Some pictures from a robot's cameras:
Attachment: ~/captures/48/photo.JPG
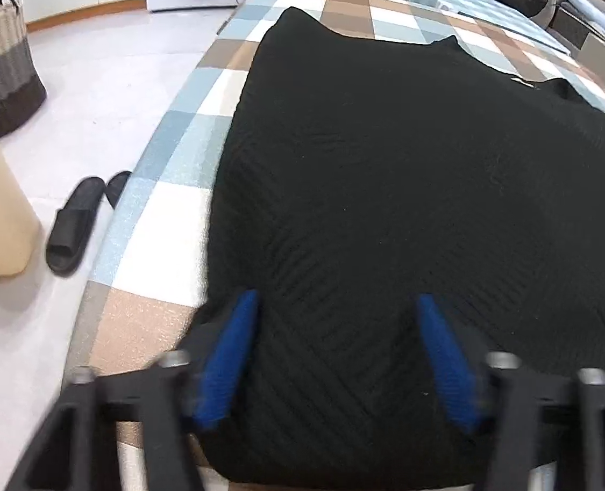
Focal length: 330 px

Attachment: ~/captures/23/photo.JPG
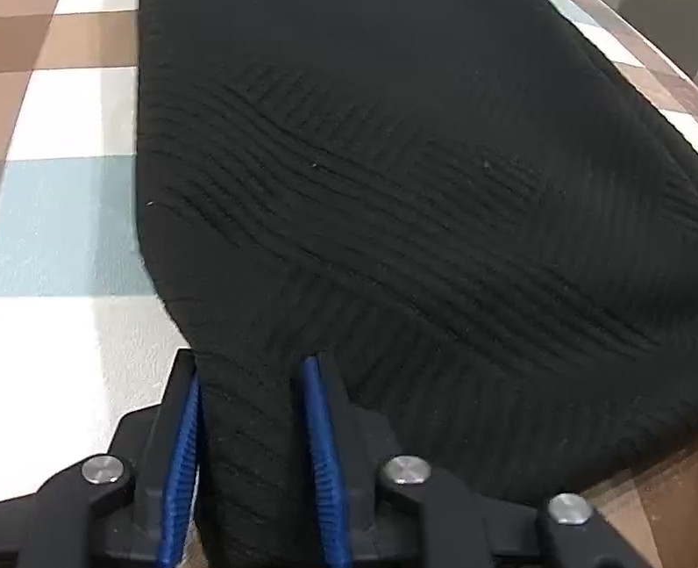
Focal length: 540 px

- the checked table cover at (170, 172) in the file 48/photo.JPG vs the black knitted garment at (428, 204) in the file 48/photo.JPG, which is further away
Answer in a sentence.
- The checked table cover lies farther out.
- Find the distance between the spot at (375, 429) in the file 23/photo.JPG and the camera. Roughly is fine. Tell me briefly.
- 96 millimeters.
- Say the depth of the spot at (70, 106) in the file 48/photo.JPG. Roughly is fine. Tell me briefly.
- Maybe 1089 millimeters.
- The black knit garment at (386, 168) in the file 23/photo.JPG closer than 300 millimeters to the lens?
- yes
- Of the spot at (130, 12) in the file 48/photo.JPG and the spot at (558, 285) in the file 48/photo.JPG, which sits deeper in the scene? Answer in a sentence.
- The farther one is the spot at (130, 12) in the file 48/photo.JPG.
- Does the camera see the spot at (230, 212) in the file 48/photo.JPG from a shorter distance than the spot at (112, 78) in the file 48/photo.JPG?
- yes
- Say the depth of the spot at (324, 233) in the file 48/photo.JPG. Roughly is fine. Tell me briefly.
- 154 millimeters, roughly.
